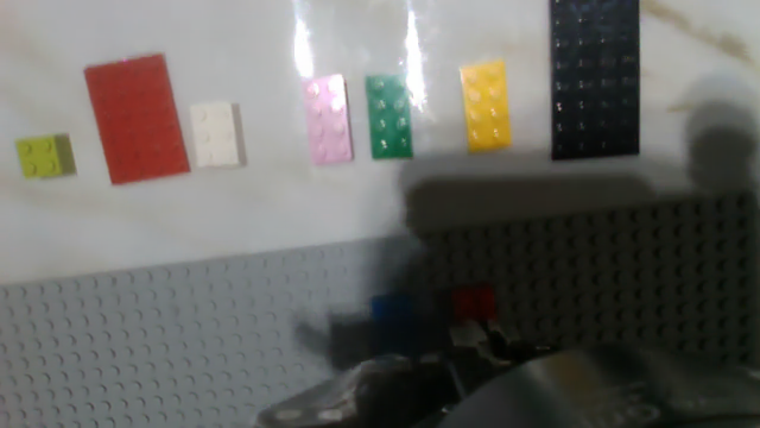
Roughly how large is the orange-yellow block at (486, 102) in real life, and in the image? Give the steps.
Physical size ≈ 3.1 cm
Edges: (482, 65), (491, 150)
Size in pixels = √((491 − 482)² + (150 − 65)²) = 85 px
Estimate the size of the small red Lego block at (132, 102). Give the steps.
Physical size ≈ 4.5 cm
Edges: (123, 60), (150, 177)
Size in pixels = √((150 − 123)² + (177 − 60)²) = 120 px
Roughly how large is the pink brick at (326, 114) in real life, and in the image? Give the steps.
Physical size ≈ 3.1 cm
Edges: (323, 77), (332, 162)
Size in pixels = √((332 − 323)² + (162 − 77)²) = 85 px
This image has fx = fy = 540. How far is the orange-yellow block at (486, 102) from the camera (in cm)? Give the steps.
Distance = focal length × physical size ÷ size in pixels = 540 × 3.1 ÷ 85 = 19.7 cm
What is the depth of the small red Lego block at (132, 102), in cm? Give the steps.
Distance = focal length × physical size ÷ size in pixels = 540 × 4.5 ÷ 120 = 20.2 cm
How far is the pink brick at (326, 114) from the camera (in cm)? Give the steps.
Distance = focal length × physical size ÷ size in pixels = 540 × 3.1 ÷ 85 = 19.7 cm
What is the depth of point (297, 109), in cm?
20.9
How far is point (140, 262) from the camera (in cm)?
22.1
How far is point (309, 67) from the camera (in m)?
0.206
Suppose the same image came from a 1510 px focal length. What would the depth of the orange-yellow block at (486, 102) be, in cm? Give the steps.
Distance = focal length × physical size ÷ size in pixels = 1510 × 3.1 ÷ 85 = 55.1 cm
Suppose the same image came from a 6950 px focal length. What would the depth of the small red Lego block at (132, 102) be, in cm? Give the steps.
Distance = focal length × physical size ÷ size in pixels = 6950 × 4.5 ÷ 120 = 260.6 cm
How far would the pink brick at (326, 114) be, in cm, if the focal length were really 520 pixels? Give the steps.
Distance = focal length × physical size ÷ size in pixels = 520 × 3.1 ÷ 85 = 19.0 cm
